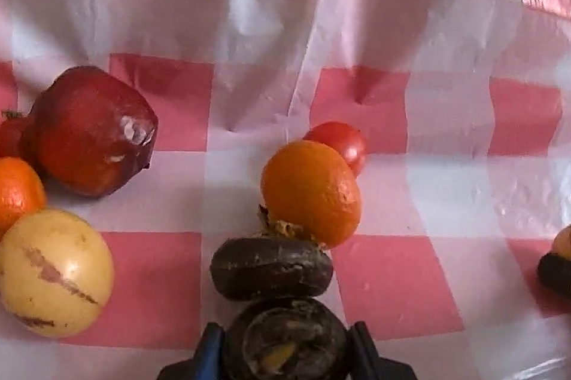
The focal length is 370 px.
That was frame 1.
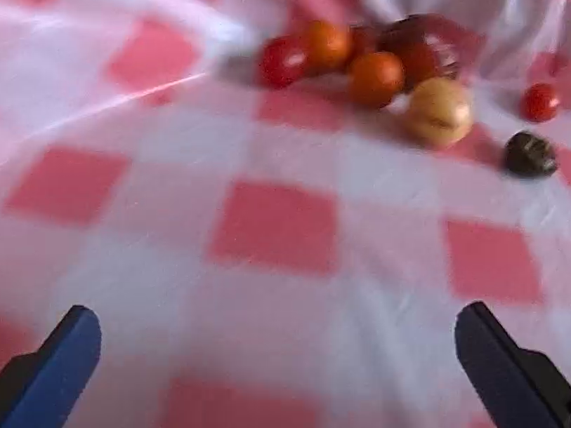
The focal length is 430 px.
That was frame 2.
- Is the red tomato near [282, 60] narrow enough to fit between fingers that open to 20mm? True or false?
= False.
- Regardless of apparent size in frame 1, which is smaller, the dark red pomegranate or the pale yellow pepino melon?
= pale yellow pepino melon
